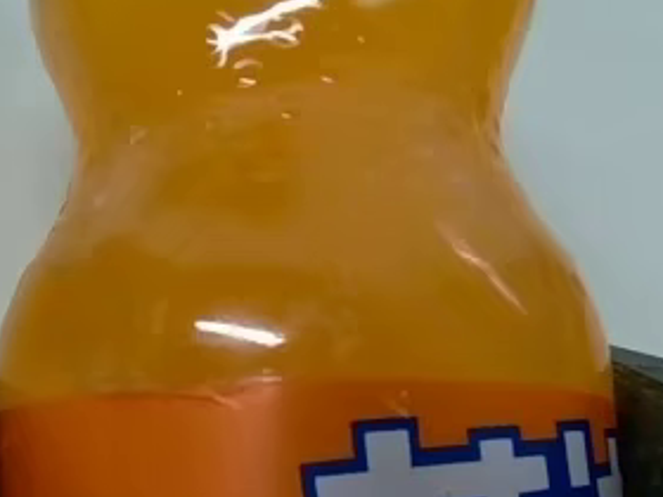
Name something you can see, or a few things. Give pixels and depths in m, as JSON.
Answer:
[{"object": "bottle", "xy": [287, 320], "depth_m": 0.070}]

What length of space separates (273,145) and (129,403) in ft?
0.084

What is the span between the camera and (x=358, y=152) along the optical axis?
0.081 m

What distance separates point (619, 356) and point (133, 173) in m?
0.050

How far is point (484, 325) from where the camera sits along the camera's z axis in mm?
76

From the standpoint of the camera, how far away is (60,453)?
70 mm

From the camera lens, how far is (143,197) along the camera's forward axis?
8.0 cm

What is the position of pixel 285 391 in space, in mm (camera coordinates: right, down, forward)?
(-3, 10, 67)

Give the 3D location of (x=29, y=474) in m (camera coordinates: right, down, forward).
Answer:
(-0.024, 0.018, 0.071)

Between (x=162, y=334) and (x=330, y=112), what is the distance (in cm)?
2.6

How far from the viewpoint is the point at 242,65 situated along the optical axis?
8.4 cm

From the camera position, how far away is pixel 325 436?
67 millimetres

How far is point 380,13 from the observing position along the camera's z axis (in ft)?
0.286

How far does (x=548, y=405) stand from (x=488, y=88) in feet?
0.114

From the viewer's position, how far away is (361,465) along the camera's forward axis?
0.219 feet
